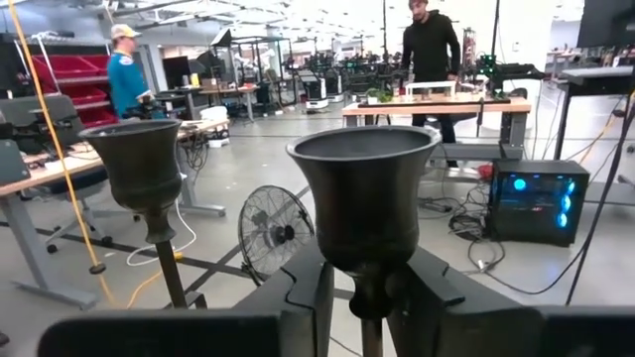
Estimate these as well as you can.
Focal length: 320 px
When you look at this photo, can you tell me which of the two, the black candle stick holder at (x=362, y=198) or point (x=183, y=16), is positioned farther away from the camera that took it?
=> point (x=183, y=16)
